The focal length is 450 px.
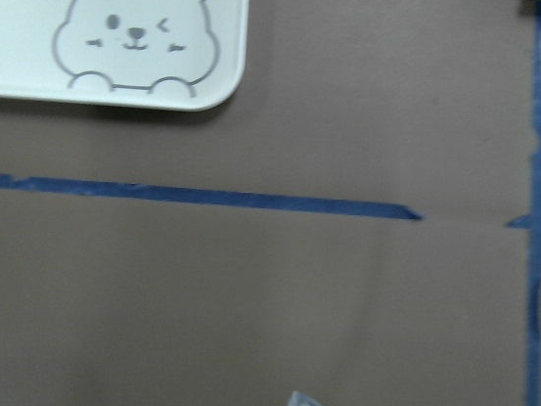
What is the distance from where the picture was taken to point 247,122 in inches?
11.91

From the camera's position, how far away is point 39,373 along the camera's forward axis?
0.30 m

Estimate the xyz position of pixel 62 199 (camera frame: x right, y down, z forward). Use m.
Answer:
(-0.140, -0.003, 0.303)

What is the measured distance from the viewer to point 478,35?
301 mm

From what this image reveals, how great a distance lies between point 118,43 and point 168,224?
0.13m

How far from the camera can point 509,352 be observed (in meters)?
0.29

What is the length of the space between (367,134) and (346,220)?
0.193 ft

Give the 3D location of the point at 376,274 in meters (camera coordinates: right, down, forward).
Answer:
(0.069, 0.046, 0.295)

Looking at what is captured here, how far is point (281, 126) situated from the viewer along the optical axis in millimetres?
302

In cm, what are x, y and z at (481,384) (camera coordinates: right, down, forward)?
(13.4, 11.6, 28.9)

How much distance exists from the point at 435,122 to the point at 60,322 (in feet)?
0.92

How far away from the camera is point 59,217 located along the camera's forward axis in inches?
11.92

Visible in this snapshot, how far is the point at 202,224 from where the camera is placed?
0.984 feet

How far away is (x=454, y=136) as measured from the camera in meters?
0.30

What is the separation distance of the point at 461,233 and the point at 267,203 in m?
0.13

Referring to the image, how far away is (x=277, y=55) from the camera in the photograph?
30.4cm

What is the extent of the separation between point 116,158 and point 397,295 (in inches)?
8.13

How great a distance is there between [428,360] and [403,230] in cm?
8.4
